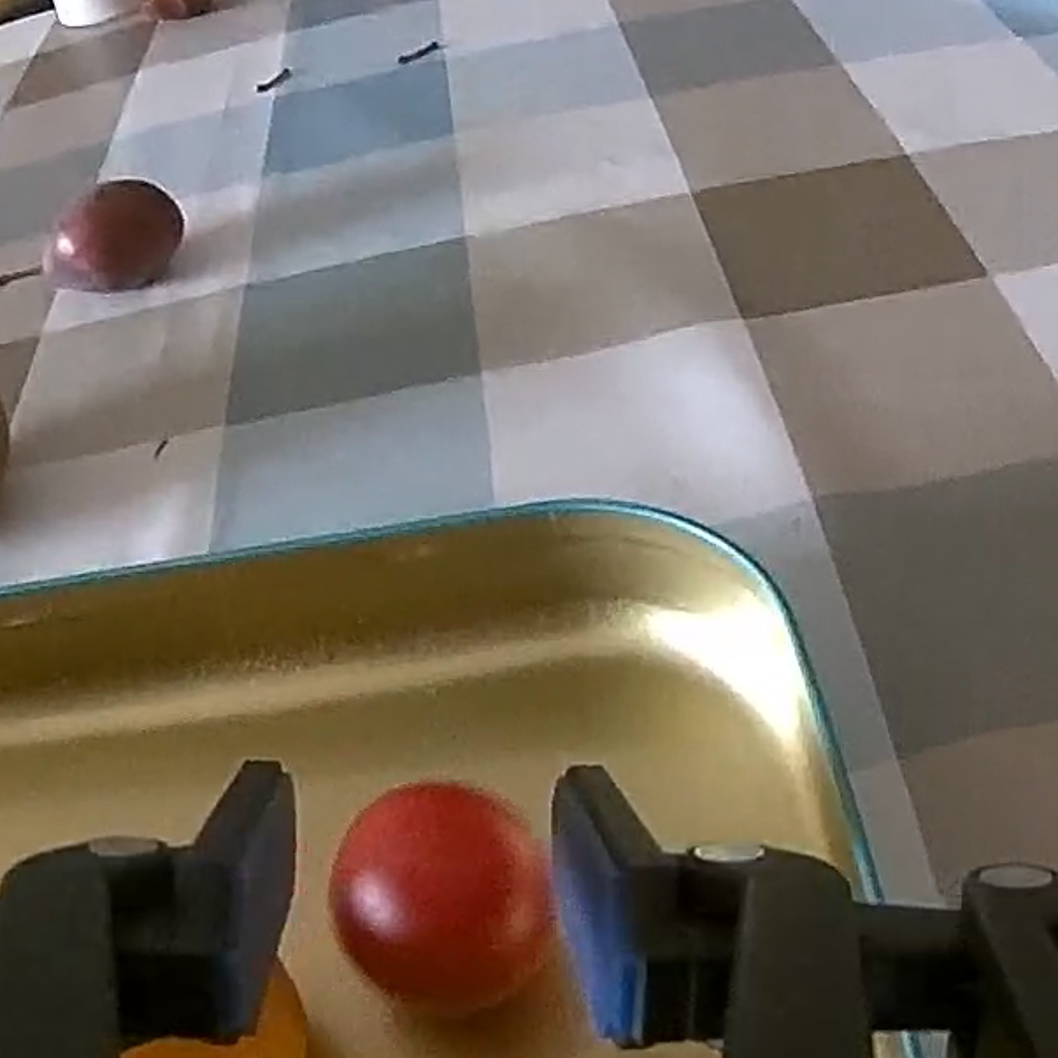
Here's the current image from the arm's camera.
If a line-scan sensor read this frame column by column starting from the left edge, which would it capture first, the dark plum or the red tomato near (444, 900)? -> The dark plum
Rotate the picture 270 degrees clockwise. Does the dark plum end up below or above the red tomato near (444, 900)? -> Below
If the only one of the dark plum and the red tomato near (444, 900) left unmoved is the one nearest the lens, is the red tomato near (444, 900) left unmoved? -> Yes
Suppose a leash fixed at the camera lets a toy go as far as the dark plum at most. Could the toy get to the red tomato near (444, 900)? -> Yes
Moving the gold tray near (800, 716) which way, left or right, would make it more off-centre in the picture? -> Right
